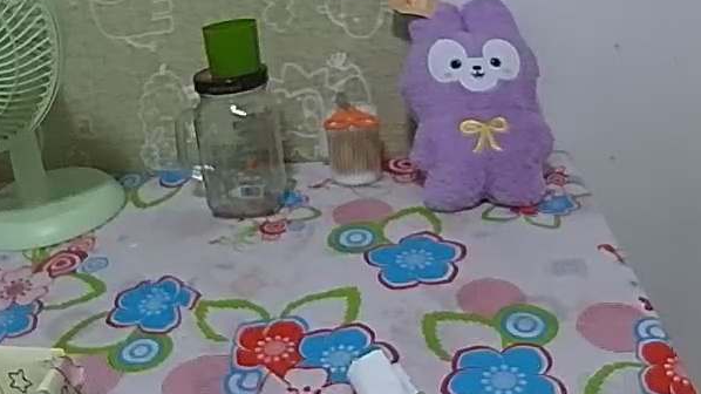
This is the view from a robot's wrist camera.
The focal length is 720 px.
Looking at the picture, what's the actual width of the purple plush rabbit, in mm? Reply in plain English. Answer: My estimate is 122 mm.
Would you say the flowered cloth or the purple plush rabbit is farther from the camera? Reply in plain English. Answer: the purple plush rabbit
